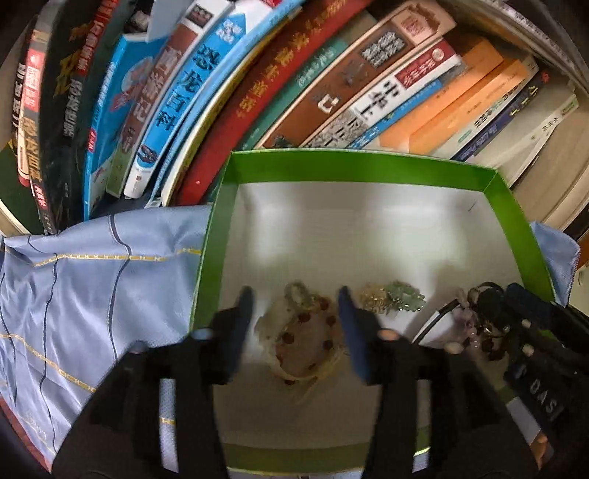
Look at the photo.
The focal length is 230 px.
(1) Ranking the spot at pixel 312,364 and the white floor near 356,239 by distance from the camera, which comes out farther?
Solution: The white floor near 356,239.
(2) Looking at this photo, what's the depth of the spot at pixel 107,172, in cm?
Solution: 16.6 cm.
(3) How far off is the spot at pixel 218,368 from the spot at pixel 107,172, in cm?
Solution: 22.2 cm.
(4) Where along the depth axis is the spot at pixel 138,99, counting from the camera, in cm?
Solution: 12.0 cm.
